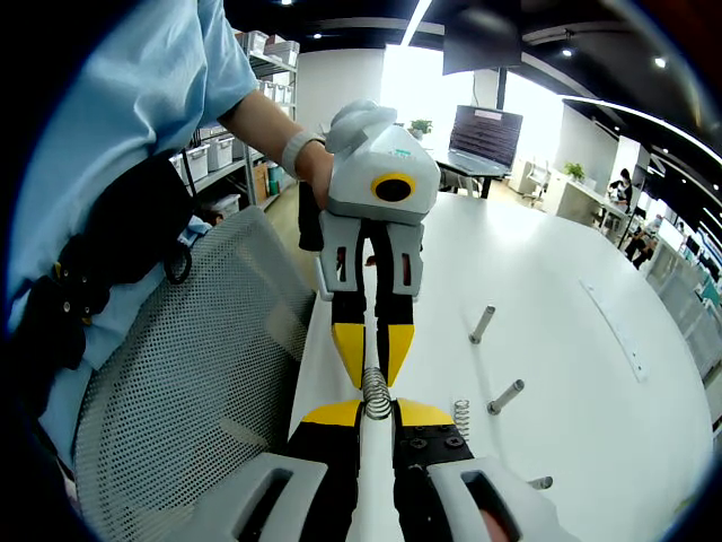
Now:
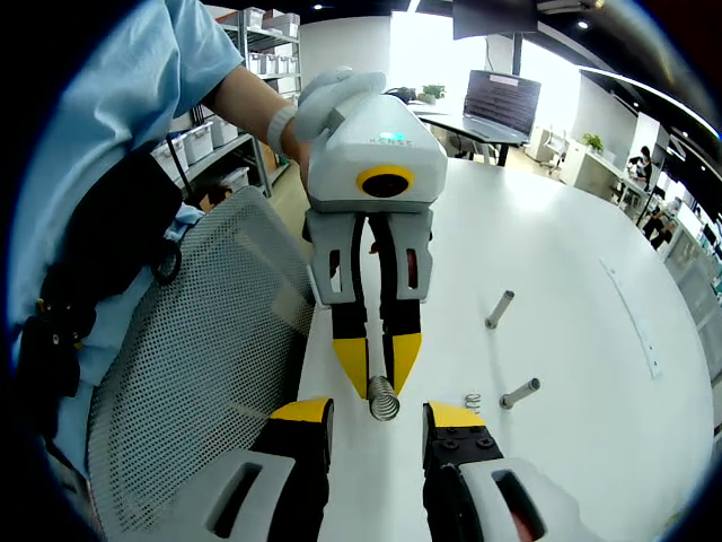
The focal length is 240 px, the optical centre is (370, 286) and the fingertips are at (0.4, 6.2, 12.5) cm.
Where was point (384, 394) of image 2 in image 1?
[378, 388]
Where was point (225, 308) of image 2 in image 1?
[226, 317]
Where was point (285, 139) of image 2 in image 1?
[301, 158]
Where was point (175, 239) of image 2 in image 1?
[187, 244]
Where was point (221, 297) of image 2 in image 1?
[224, 306]
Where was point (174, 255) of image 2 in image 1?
[185, 259]
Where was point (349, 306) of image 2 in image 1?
[351, 295]
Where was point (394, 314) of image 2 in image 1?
[390, 306]
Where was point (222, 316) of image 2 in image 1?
[223, 324]
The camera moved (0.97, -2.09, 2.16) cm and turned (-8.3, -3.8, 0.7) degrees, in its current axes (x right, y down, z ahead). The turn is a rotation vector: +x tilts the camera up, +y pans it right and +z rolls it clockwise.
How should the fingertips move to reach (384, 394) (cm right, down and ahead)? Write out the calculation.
Match in image 1: (378, 388)
Lens distortion: small
With the camera's turn undone = (378, 388) rotated by (8.3, 3.8, -0.7) degrees = (394, 349)
Shift in y = 349 − 394 = -45 px
Pixels from centre = 349 − 286 = 63 px
Depth = (focal length × move down − pixels from centre × move ahead) / shift = (240 × (-2.09) − 63 × 2.16) / (-45) = (-501.6 − 136.08) / (-45) = -637.68 / (-45) = 14.2 cm
Right of the camera ≈ 0.9 cm
Down from the camera ≈ 6.9 cm
Offset = (right, down, depth) − fingertips = (0.9, 6.9, 14.2) − (0.4, 6.2, 12.5) = (0.5, 0.7, 1.7) cm
If I closed now, would that point be between the fingertips? no
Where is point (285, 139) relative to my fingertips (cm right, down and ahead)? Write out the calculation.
Match in image 1: (301, 158)
Lens distortion: too large to triangulate
Estimated depth ≈ 18.0 cm
Right of the camera ≈ -7.8 cm
Down from the camera ≈ -13.5 cm
Offset = (right, down, depth) − fingertips = (-7.8, -13.5, 18.0) − (0.4, 6.2, 12.5) = (-8.2, -19.7, 5.5) cm
If I closed now, would that point be between the fingertips? no
